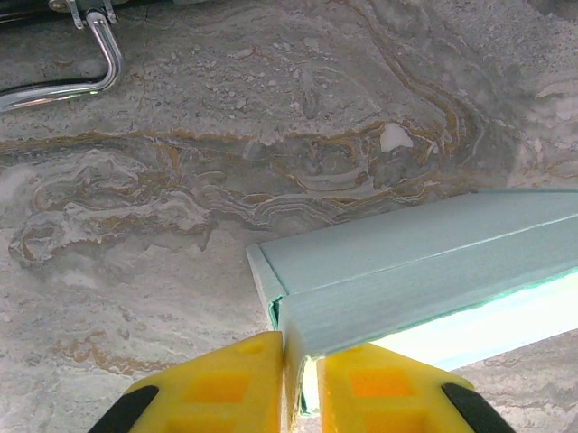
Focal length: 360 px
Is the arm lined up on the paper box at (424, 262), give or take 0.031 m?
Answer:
no
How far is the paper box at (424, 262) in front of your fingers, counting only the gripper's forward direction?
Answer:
0.028 m
